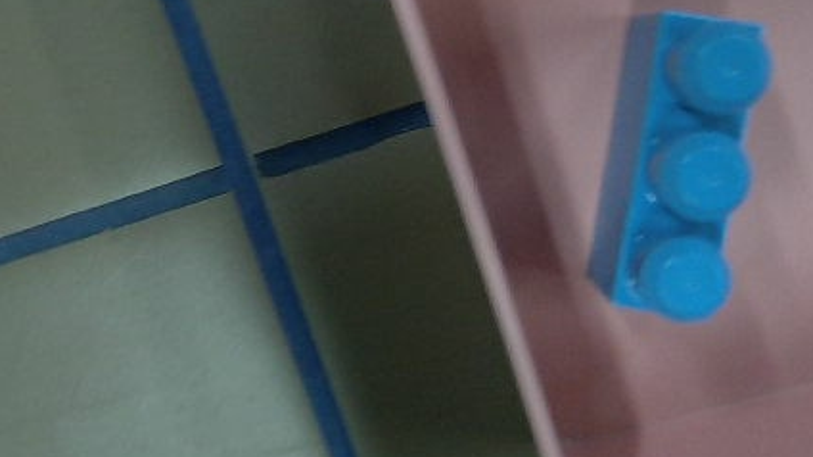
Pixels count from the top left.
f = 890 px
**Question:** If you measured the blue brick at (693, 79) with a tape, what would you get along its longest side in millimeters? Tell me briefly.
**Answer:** It's about 96 mm long.

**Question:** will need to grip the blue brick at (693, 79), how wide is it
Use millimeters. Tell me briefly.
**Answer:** I'd estimate 49 mm.

